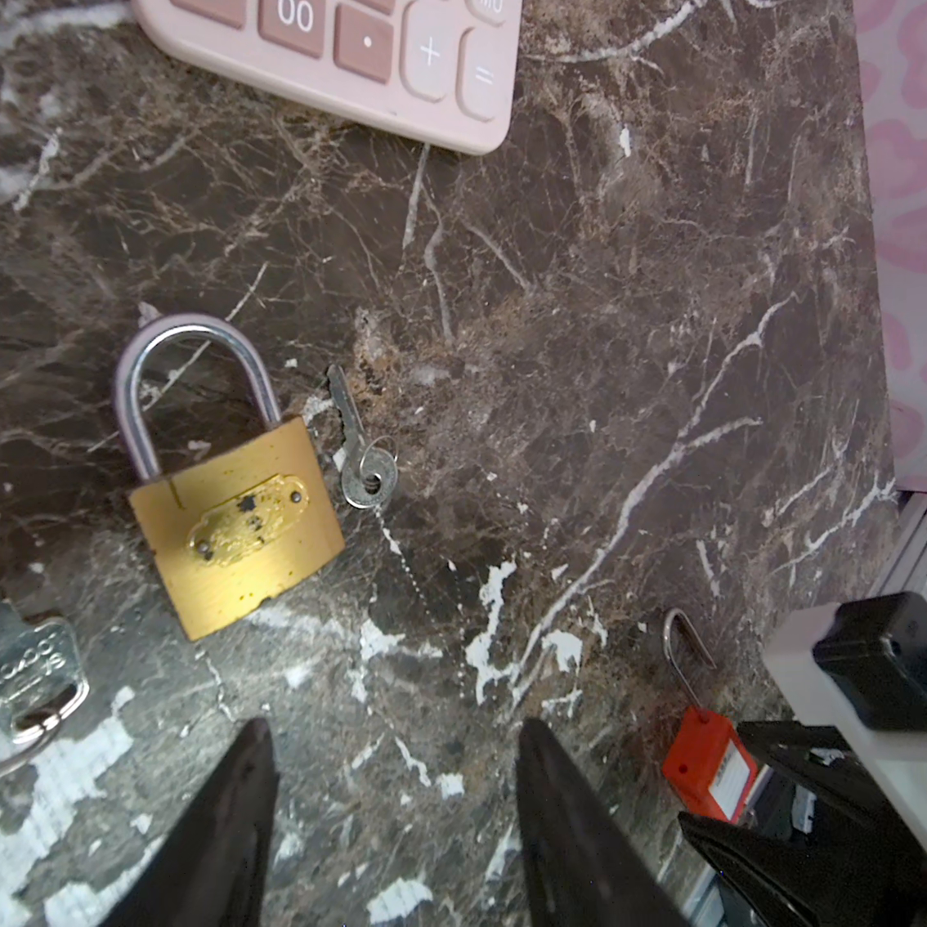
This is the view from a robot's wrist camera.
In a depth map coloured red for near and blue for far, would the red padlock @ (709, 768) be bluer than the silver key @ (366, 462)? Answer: yes
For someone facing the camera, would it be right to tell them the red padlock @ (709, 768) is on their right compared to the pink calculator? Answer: no
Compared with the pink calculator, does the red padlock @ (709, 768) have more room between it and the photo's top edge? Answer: yes
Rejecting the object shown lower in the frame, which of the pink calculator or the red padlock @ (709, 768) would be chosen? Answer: the pink calculator
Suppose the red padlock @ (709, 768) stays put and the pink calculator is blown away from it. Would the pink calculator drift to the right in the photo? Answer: no
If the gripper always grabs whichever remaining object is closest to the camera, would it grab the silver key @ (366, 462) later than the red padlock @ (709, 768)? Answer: no
